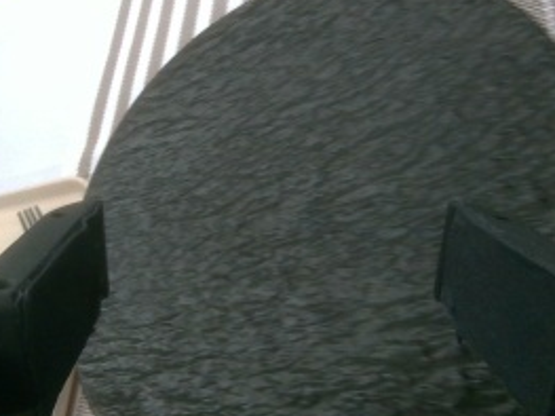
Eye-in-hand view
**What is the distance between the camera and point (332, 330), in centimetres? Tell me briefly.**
Measured from the camera, point (332, 330) is 15.3 centimetres away.

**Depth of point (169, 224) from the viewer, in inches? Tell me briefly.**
Point (169, 224) is at a depth of 8.0 inches.

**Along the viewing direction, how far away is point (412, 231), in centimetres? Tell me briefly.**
Looking through the camera, point (412, 231) is about 15.1 centimetres away.

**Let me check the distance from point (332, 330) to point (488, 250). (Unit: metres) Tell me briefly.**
A straight line from point (332, 330) to point (488, 250) would be 0.086 metres long.

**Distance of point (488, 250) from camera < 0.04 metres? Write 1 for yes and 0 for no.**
0

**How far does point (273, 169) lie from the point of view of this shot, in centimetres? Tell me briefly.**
Relative to the camera, point (273, 169) sits at a depth of 19.1 centimetres.

